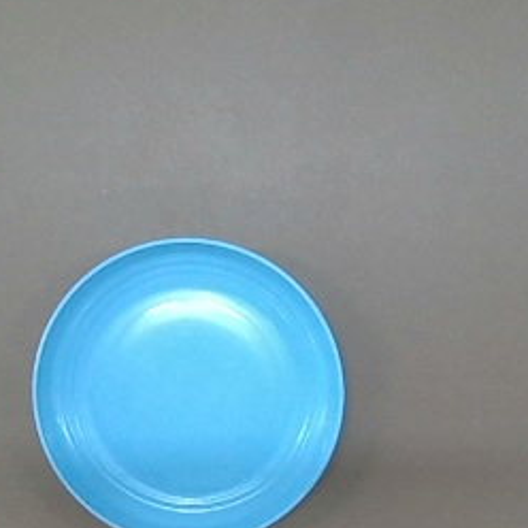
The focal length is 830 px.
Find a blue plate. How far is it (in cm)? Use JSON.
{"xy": [190, 375], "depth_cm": 54.2}
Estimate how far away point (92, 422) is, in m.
0.542
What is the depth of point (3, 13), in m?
0.524
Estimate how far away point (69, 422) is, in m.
0.537
